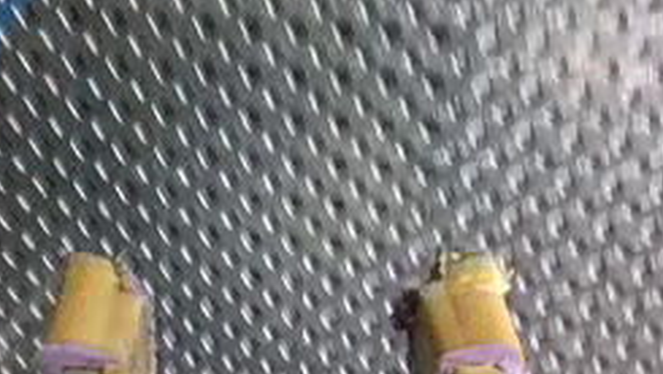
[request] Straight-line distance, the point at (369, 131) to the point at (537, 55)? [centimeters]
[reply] 7.7
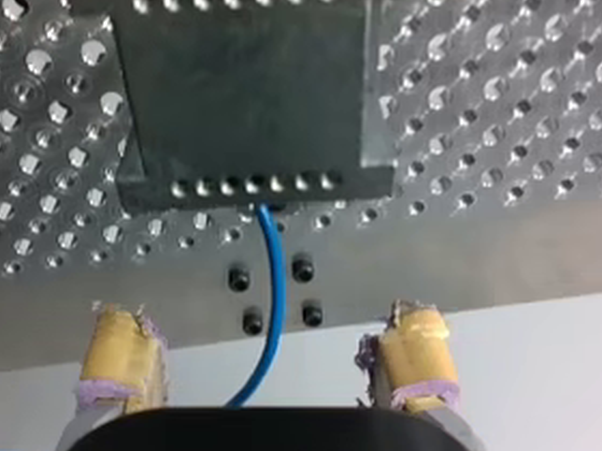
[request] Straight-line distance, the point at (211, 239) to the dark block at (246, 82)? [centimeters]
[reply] 18.4
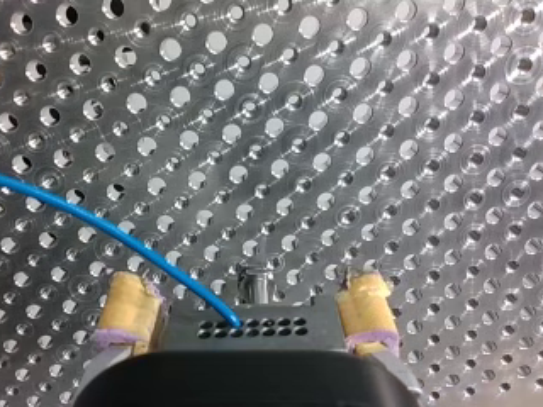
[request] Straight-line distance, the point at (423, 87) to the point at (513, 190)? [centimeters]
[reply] 7.1
